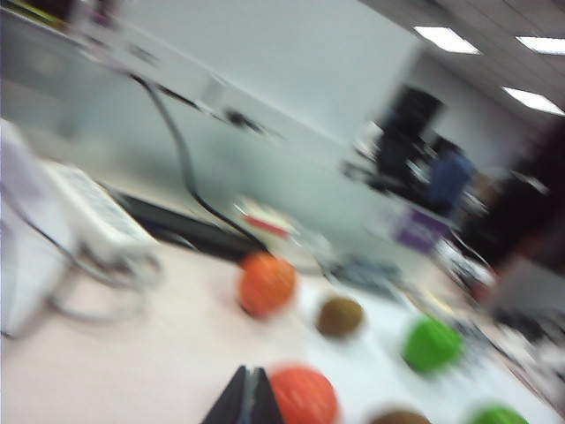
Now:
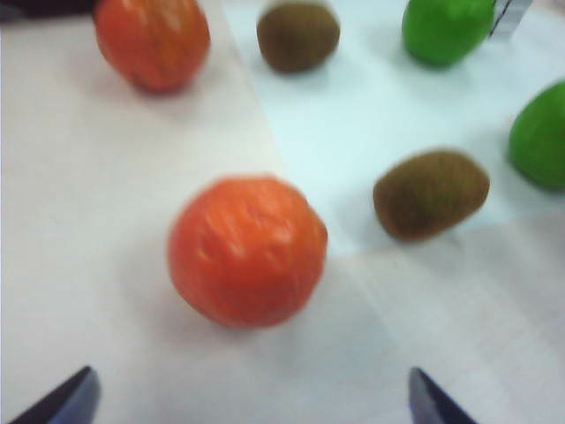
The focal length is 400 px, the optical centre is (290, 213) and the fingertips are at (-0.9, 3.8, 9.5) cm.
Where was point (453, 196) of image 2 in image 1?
out of view
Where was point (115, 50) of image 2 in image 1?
[249, 284]
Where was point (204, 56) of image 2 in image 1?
[283, 310]
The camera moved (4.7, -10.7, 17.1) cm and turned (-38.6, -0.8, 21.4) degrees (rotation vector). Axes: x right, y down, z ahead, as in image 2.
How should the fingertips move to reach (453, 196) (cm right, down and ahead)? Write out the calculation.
Match in image 1: out of view, so can't triangulate
Estimated depth ≈ 22.6 cm
Right of the camera = (x - centre x) × depth / focal length = (453 - 290) × 22.6 / 400 = 9.2 cm
Down from the camera = (y - centre y) × depth / focal length = (196 - 213) × 22.6 / 400 = -1.0 cm
Offset = (right, down, depth) - fingertips = (9.2, -1.0, 22.6) - (-0.9, 3.8, 9.5) = (10.1, -4.8, 13.1) cm
Is that point where the fingertips would close? no
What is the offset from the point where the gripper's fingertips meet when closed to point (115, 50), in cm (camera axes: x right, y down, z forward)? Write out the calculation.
Match in image 1: (249, 284)
Lens distortion: small
Without the rotation = (249, 284) rotated by (38.6, 0.8, -21.4) degrees = (227, 14)
Disparity in x = 227 - 115 = 112 px
Pixels from centre = 227 - 290 = -63 px
Depth = (focal length × move right - pixels from centre × move ahead) / disparity = (400 × 4.7 - (-63) × 17.1) / 112 = (1880 - (-1077.3)) / 112 = 2957.3 / 112 = 26.4 cm
Right of the camera ≈ -11.4 cm
Down from the camera ≈ -10.6 cm
Offset = (right, down, depth) - fingertips = (-11.4, -10.6, 26.4) - (-0.9, 3.8, 9.5) = (-10.5, -14.4, 16.9) cm
Is that point where the fingertips would close? no
